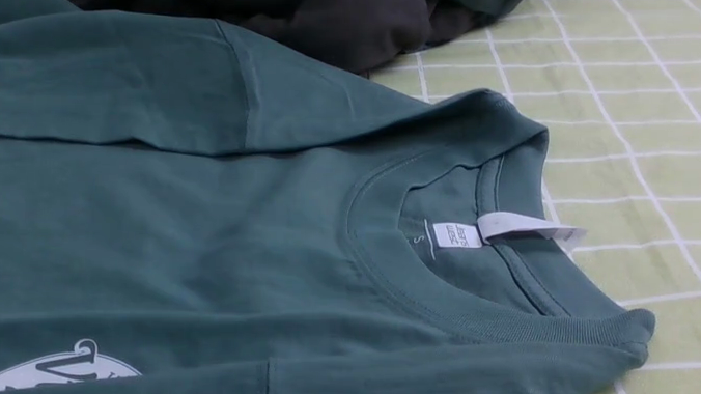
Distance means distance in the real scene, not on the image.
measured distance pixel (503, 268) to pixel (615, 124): 0.154 m
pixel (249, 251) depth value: 0.404 m
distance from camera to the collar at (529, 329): 0.359 m
